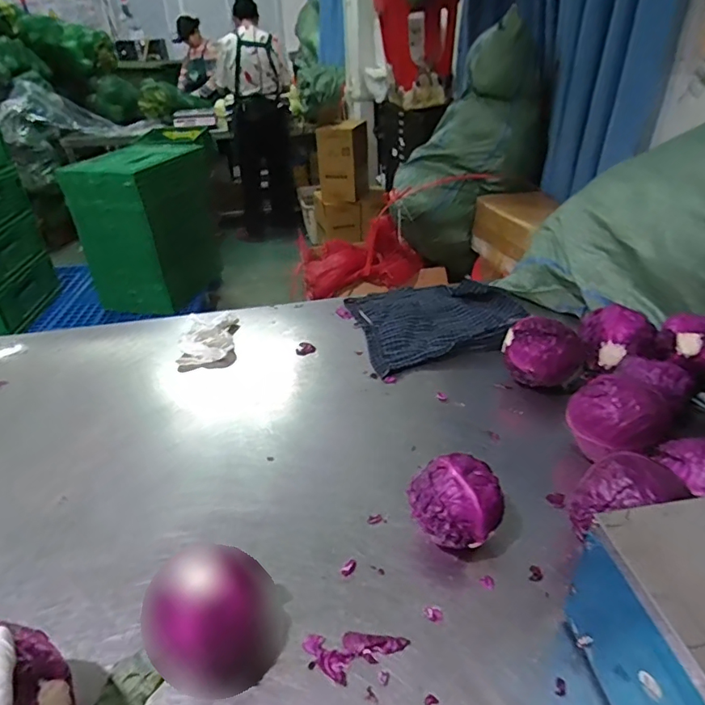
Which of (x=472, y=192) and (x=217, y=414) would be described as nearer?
(x=217, y=414)

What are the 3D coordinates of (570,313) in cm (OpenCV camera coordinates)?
(46.3, -8.3, 106.2)

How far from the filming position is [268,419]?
2.728 ft

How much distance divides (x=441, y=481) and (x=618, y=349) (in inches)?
16.72

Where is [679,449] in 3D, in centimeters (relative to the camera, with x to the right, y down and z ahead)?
(38.6, 11.5, 58.4)

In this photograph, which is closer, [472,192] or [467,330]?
[467,330]

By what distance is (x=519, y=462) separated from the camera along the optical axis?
0.722 m

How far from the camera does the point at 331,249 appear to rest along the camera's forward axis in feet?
6.790

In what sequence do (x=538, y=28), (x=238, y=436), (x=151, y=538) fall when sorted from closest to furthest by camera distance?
(x=151, y=538) < (x=238, y=436) < (x=538, y=28)

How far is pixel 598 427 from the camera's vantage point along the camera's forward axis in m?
0.652

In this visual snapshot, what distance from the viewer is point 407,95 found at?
243.4cm

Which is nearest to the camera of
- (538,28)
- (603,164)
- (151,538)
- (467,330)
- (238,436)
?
(151,538)

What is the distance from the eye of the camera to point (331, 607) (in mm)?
551

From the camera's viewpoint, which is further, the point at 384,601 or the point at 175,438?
the point at 175,438

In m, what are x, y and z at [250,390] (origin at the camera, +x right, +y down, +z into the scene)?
(-0.182, 0.068, 0.903)

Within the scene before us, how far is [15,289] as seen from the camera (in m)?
2.336

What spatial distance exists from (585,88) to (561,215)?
0.921 m

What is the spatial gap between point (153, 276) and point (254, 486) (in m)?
1.949

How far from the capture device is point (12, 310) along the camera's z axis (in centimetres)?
229.5

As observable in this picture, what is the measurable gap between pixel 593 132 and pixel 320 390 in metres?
1.406

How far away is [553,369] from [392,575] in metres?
0.431

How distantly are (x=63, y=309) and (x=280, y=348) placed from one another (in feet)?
6.403

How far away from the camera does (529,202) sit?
5.740 ft
